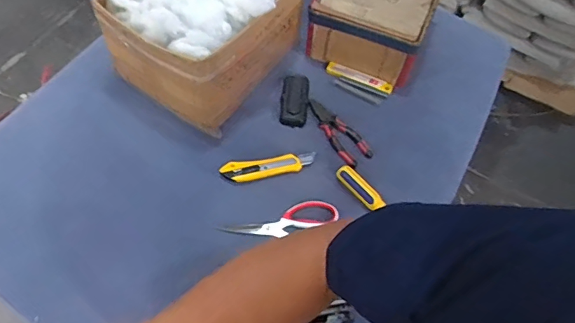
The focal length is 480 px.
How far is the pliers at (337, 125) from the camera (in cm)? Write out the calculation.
Edges: (310, 98), (367, 158)
Physical span across the line of sight ≈ 15.3 cm
Span in pixels = √((367 − 310)² + (158 − 98)²) = 83 px
Depth = focal length × physical span ÷ span in pixels = 480 × 15.3 ÷ 83 = 88.5 cm
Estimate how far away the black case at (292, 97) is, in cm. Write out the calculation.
Edges: (296, 74), (293, 127)
Physical span across the line of sight ≈ 10.2 cm
Span in pixels = √((296 − 293)² + (127 − 74)²) = 53 px
Depth = focal length × physical span ÷ span in pixels = 480 × 10.2 ÷ 53 = 92.4 cm
